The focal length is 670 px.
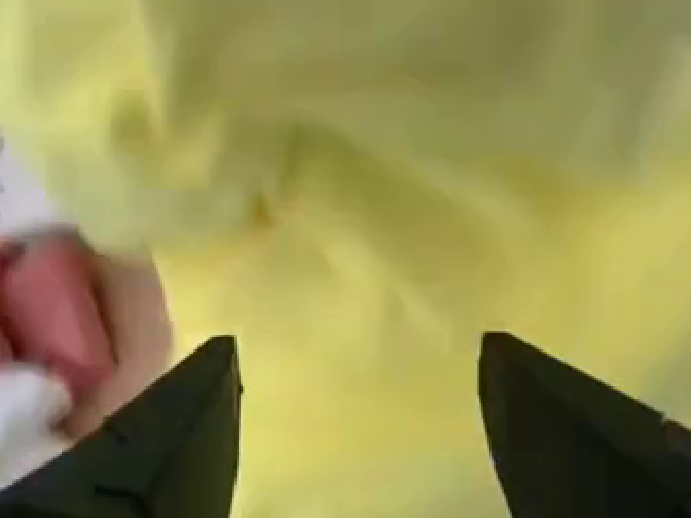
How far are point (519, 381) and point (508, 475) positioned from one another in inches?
0.58

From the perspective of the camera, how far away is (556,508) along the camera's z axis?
0.084 meters

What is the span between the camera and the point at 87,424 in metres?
0.285

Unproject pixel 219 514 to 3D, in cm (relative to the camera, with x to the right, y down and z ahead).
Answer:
(-1.7, 3.4, 8.6)

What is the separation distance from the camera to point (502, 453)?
0.323 ft

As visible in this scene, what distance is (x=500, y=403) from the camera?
0.099m

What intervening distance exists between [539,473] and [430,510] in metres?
0.134

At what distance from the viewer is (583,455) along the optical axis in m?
0.078

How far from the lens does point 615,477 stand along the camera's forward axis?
0.235 feet

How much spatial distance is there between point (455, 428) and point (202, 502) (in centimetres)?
14.6

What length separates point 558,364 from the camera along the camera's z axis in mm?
95

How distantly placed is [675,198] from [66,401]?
238 mm

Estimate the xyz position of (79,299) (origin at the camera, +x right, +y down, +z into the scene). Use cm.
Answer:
(-11.2, 1.7, 27.3)

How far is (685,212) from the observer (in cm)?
19.3

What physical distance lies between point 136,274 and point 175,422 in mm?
226

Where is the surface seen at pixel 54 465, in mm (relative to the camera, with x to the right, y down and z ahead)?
(-28, 20, 62)

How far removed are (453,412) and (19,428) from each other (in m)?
0.170

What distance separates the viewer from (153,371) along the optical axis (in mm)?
275
